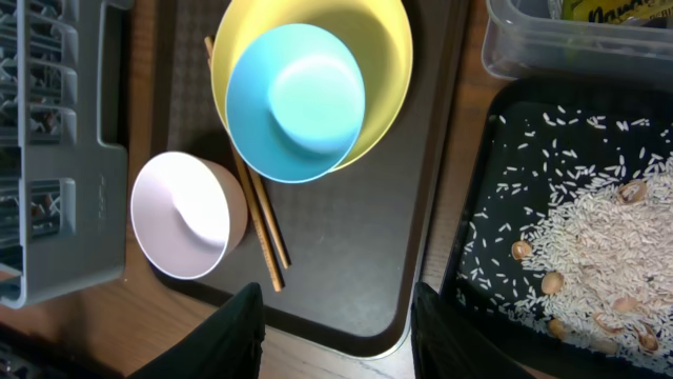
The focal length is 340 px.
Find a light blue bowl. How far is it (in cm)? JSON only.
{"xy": [296, 90], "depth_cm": 30.5}
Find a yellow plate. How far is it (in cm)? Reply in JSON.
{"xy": [368, 22], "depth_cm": 28.1}
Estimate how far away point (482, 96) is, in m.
0.257
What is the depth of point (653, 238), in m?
0.223
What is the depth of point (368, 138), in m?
0.278
